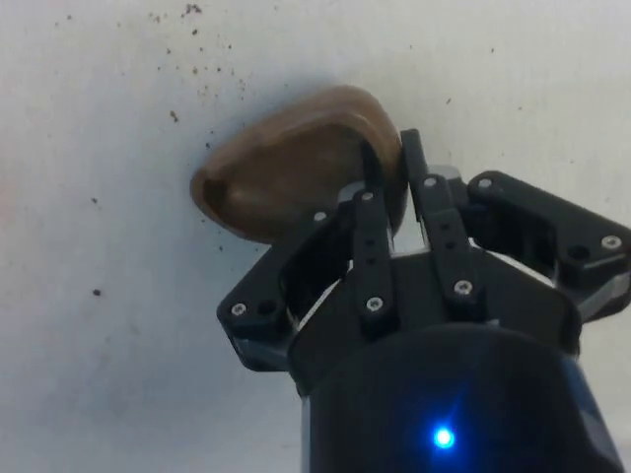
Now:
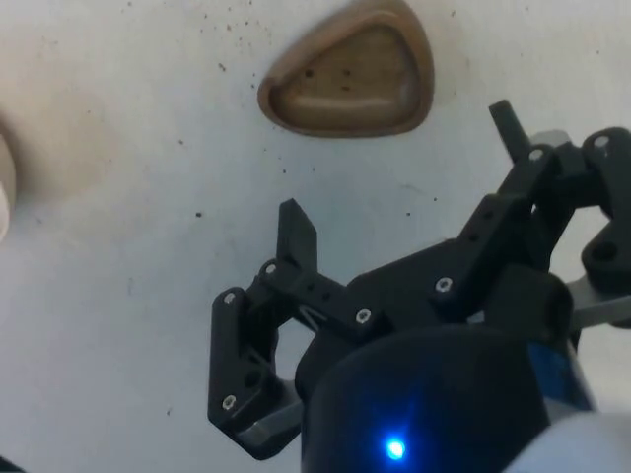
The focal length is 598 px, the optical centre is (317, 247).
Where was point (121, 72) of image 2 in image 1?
[33, 102]
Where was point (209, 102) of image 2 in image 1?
[146, 157]
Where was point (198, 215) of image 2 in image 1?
[96, 293]
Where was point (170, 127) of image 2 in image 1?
[84, 180]
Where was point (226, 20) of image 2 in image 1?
[194, 61]
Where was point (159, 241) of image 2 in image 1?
[30, 323]
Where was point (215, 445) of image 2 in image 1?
out of view
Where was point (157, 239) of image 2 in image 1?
[28, 320]
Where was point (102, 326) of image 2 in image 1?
out of view
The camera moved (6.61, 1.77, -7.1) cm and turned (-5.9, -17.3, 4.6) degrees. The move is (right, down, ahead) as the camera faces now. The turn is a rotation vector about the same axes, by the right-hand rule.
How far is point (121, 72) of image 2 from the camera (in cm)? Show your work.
Same point in image 1: (33, 102)
Lens distortion: small
Without the rotation = (33, 102) rotated by (5.9, 17.3, -4.6) degrees = (215, 66)
Disparity in x = 215 - 121 = 94 px
Pixels from centre = 215 - 317 = -102 px
Depth = (focal length × move right - pixels from centre × move ahead) / disparity = (598 × 6.61 - (-102) × (-7.1)) / 94 = (3952.78 - 724.2) / 94 = 3228.58 / 94 = 34.3 cm
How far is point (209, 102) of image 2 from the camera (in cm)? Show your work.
Same point in image 1: (146, 157)
Lens distortion: small
Without the rotation = (146, 157) rotated by (5.9, 17.3, -4.6) degrees = (321, 104)
Disparity in x = 321 - 209 = 112 px
Pixels from centre = 321 - 317 = 4 px
Depth = (focal length × move right - pixels from centre × move ahead) / disparity = (598 × 6.61 - 4 × (-7.1)) / 112 = (3952.78 - (-28.4)) / 112 = 3981.18 / 112 = 35.5 cm
